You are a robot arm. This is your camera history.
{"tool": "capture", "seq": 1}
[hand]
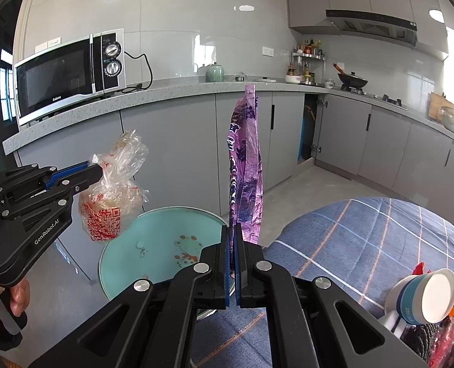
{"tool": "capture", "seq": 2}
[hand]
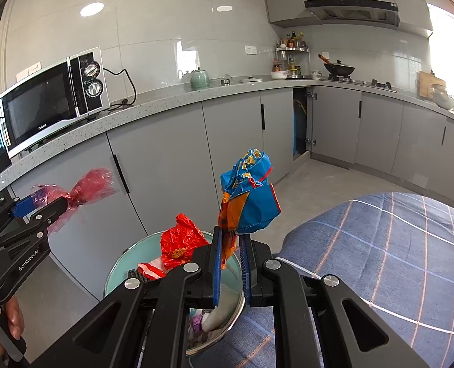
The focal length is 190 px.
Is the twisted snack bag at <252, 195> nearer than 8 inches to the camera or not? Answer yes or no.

yes

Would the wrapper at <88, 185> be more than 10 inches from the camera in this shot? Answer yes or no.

no

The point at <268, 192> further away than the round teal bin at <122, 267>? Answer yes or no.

no

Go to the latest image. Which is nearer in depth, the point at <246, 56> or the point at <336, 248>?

the point at <336, 248>

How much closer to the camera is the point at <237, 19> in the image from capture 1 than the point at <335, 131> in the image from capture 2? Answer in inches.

12.5 inches

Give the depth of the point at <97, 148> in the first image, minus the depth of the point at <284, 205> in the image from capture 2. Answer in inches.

-29.3 inches

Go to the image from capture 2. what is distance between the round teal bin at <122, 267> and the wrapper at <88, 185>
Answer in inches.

7.3 inches

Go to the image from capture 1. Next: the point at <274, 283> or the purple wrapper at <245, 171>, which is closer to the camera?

the point at <274, 283>

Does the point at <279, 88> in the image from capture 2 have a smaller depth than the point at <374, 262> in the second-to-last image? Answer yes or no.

no

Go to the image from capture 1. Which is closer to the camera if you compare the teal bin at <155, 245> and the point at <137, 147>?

the point at <137, 147>

